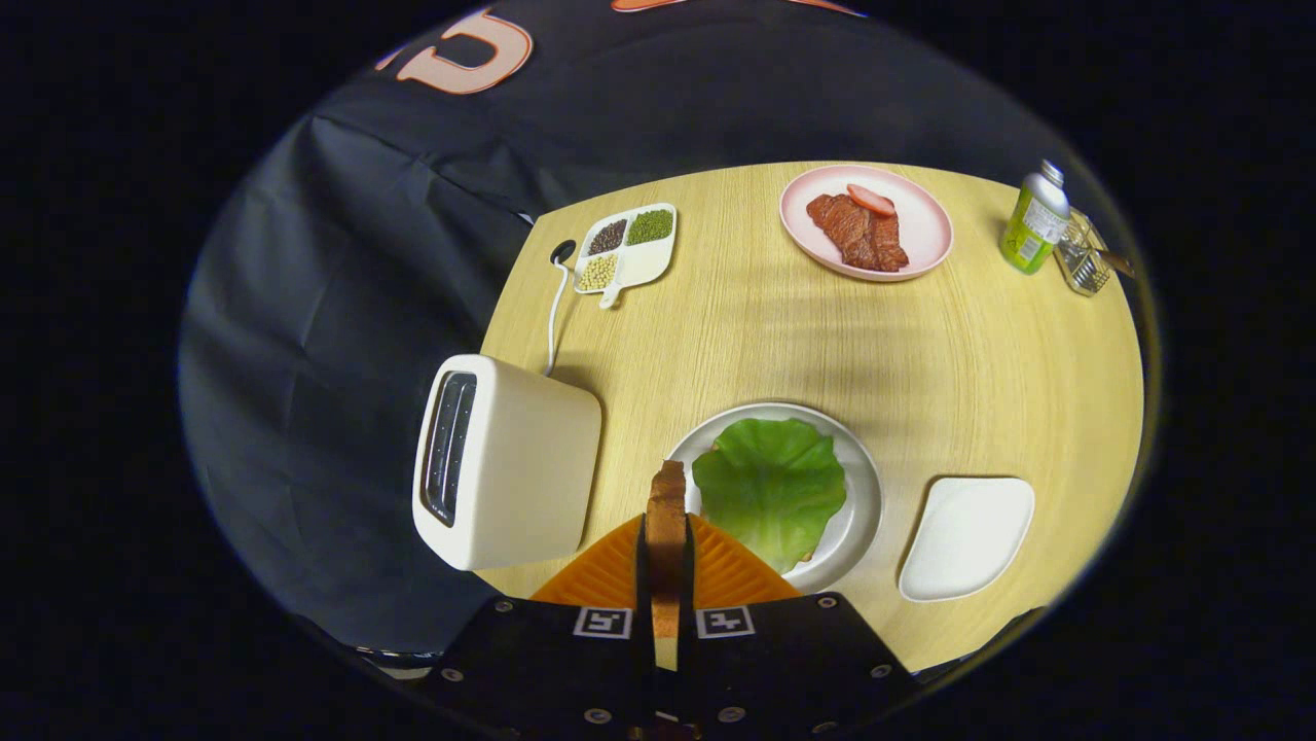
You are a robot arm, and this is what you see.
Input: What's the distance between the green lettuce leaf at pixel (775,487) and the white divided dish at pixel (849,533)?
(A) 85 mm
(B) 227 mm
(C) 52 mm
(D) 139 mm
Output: (A) 85 mm
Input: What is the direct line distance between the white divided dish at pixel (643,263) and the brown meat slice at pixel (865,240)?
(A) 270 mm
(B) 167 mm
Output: (A) 270 mm
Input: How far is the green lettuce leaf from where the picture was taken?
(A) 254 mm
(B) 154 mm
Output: (A) 254 mm
